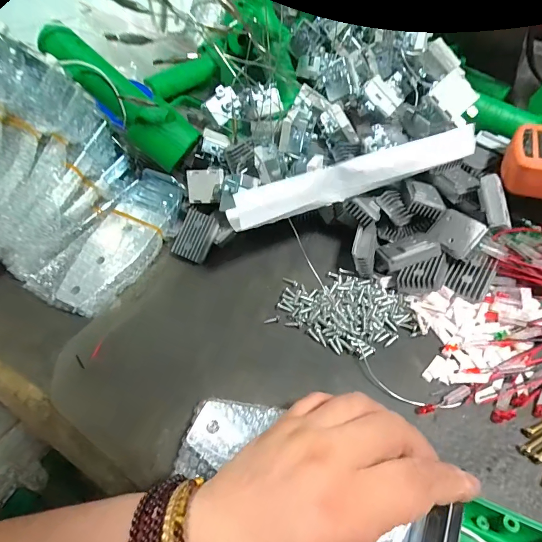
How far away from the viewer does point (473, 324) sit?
0.286m

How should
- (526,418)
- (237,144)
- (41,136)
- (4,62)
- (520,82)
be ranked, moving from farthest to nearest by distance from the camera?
1. (520,82)
2. (237,144)
3. (41,136)
4. (4,62)
5. (526,418)

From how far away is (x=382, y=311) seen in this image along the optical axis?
297 mm

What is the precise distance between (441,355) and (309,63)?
1.097 feet

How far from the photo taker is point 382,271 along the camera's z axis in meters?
0.328

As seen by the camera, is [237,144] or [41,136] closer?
[41,136]

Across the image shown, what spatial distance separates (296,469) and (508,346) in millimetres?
201

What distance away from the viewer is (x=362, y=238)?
321 mm

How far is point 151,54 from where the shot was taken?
1.744 ft

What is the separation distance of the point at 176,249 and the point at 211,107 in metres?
0.158

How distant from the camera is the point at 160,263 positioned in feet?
1.148

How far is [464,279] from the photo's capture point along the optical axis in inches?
11.71

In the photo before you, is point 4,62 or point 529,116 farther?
point 529,116

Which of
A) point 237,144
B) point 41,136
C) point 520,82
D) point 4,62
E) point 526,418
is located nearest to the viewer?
point 526,418

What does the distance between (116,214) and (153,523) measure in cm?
28.2

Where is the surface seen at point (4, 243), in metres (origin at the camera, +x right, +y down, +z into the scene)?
(-0.236, -0.024, 0.321)

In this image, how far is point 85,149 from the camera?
0.346m

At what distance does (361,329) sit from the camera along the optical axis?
289 millimetres

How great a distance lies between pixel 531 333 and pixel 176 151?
1.088ft

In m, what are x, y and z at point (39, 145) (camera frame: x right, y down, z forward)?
(-0.201, -0.109, 0.315)

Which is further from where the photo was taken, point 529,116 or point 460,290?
point 529,116

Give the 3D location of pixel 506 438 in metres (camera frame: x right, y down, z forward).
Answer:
(0.154, 0.110, 0.238)

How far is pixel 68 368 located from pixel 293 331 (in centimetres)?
18.0
